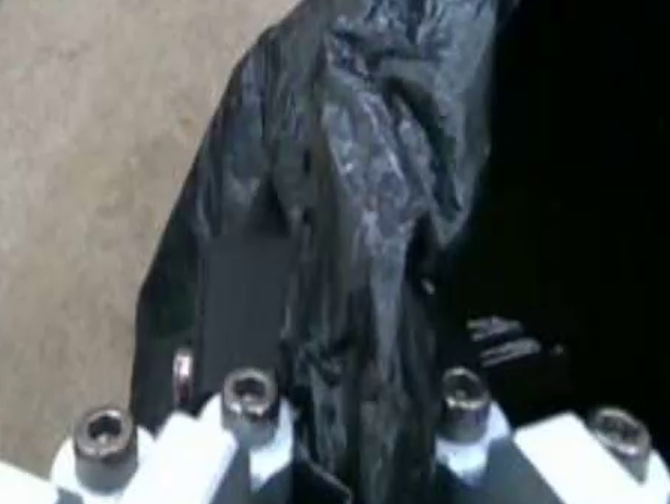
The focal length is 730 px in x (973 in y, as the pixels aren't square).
Guess how far the spot at pixel <66, 379> is from the lens. Roughly is fine. Reply in plain English.
=> I'd estimate 47 cm.
Report the depth value at the spot at pixel <222, 24>. Roughly is fine. Reply in plain English.
=> Looks like 63 cm.
How far is the spot at pixel <446, 20> from where the picture was taken? Roughly is fine. Reply in plain English.
=> 12 cm or so.
